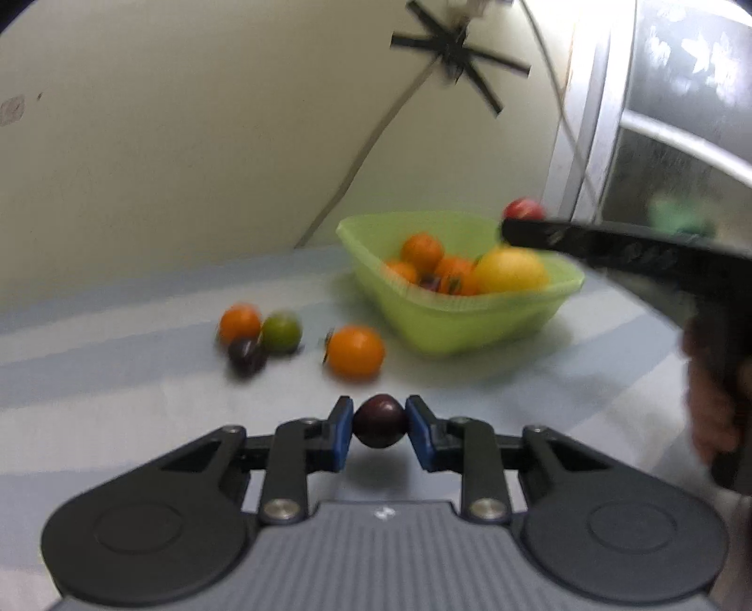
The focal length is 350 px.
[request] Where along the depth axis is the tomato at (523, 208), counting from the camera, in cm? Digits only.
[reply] 19.1
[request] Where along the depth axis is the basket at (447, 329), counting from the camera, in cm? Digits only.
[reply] 23.1
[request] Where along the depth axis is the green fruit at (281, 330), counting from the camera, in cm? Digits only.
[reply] 22.0
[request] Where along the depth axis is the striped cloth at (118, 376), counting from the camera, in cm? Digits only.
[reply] 18.6
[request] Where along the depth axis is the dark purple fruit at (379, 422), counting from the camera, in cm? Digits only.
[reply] 13.3
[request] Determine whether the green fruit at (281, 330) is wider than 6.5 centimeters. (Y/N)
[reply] N
